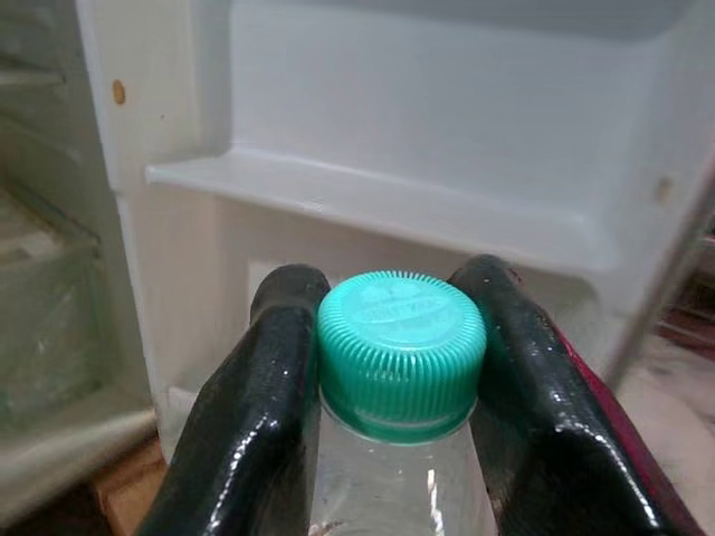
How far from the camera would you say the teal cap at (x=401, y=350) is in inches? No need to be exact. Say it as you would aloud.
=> three inches
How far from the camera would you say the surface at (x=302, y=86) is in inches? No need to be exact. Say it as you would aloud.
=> twelve inches
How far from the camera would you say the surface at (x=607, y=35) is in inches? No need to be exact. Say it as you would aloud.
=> ten inches
